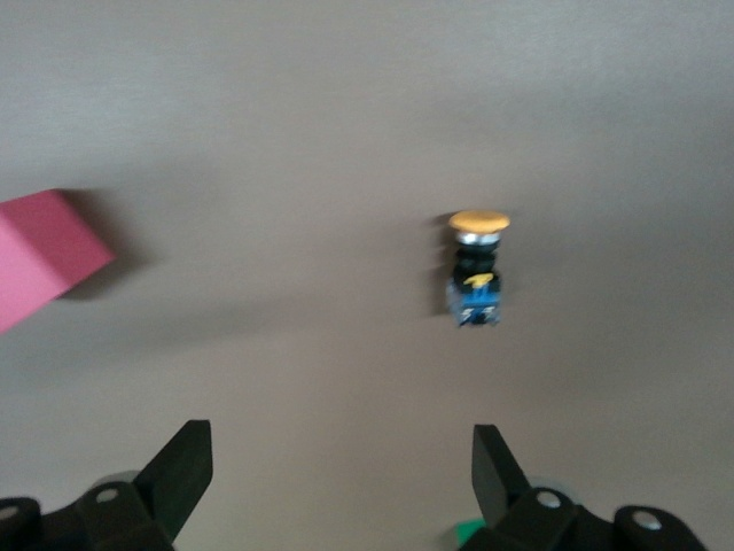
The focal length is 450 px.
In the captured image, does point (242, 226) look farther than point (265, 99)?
Yes

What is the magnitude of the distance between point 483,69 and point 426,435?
0.295m

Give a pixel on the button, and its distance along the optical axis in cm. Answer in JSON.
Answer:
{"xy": [476, 266], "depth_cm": 30.4}

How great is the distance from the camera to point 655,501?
0.442 meters

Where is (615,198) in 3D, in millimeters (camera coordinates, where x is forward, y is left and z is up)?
(325, -180, 61)

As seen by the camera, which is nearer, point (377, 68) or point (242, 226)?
point (377, 68)

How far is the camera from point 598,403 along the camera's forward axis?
392 millimetres

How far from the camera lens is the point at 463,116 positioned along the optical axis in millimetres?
298

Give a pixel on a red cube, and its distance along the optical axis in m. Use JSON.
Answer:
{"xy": [40, 266], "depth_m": 0.254}

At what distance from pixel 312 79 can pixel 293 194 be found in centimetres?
7.5

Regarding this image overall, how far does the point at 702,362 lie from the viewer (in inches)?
15.12

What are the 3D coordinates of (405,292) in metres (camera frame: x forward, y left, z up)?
(0.342, -0.027, -0.009)

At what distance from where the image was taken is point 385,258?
0.331 meters

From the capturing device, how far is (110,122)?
0.932 feet

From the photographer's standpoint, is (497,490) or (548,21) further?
(548,21)

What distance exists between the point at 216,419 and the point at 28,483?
0.586ft

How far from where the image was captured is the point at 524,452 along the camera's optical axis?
40.8 centimetres

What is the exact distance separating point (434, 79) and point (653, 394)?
1.085ft

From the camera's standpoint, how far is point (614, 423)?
0.402 m
